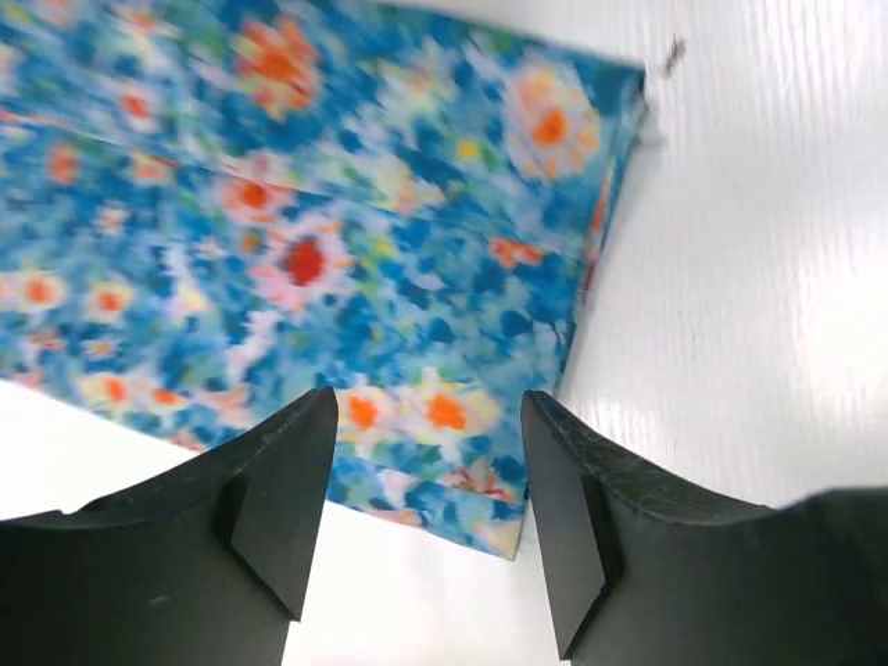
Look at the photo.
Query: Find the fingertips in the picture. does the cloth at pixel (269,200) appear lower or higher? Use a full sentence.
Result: The cloth at pixel (269,200) is higher in the picture.
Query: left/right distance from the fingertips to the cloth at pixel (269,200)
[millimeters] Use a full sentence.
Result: The arm's lateral step to align the jaws with the cloth is 75mm left.
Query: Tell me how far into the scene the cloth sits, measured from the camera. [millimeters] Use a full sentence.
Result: From the viewpoint of this photo, the cloth is 246mm away.
